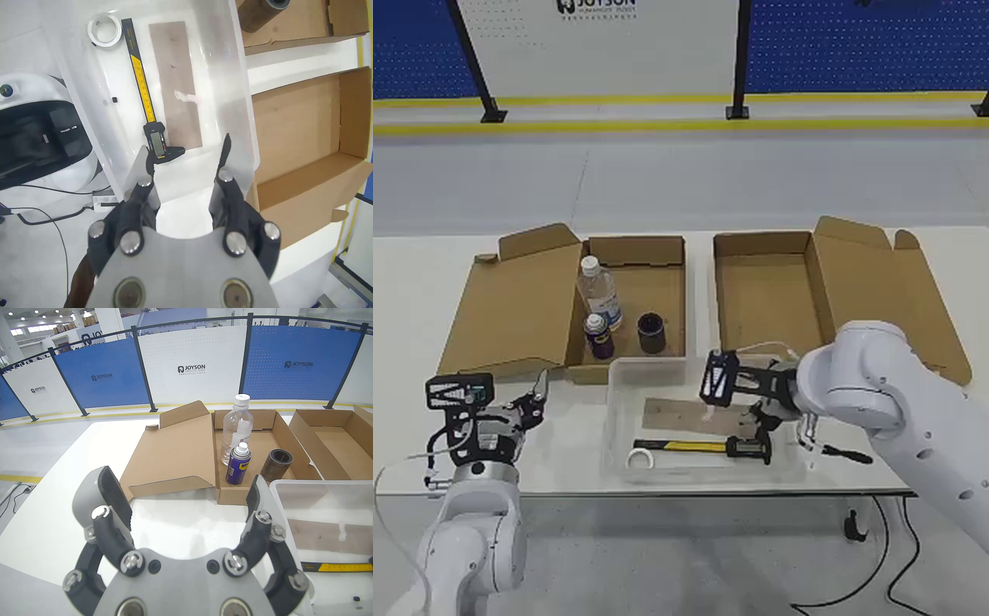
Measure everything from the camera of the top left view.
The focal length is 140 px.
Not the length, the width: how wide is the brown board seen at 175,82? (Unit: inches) 2.3 inches
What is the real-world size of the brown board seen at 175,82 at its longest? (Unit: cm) 21.0 centimetres
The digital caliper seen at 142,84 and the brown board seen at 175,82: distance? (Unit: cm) 5.5 centimetres
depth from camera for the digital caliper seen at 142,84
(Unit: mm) 223 millimetres
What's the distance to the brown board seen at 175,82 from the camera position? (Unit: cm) 23.8 centimetres
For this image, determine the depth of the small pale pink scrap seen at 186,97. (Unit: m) 0.248 metres
